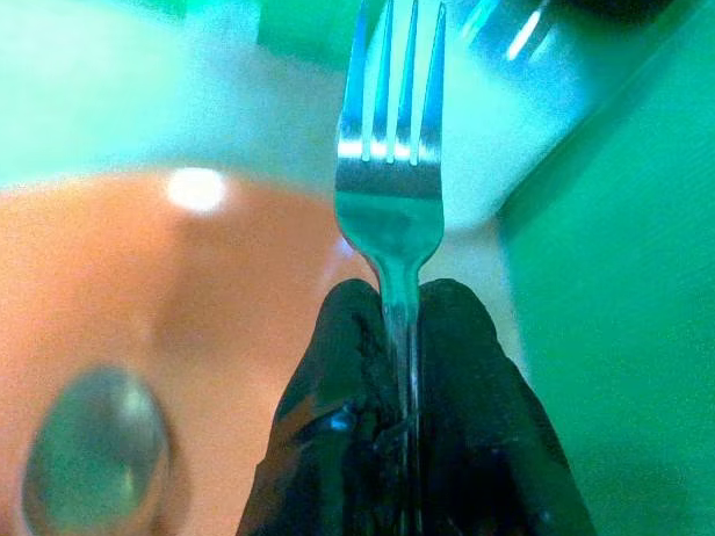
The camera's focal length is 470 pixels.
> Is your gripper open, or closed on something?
Closed on a fork
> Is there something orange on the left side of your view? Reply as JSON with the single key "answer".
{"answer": "yes"}
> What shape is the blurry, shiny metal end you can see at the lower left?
It is oval, like the bowl of a spoon.
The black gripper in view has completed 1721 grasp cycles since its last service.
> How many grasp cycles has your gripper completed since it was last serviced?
My gripper has completed 1721 grasp cycles since its last service.
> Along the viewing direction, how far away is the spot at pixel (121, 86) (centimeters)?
23.4 centimeters
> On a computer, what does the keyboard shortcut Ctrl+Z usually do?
Undoes the last action
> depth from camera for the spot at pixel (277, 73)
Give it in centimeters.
27.0 centimeters
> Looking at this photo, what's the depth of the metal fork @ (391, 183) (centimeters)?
11.1 centimeters
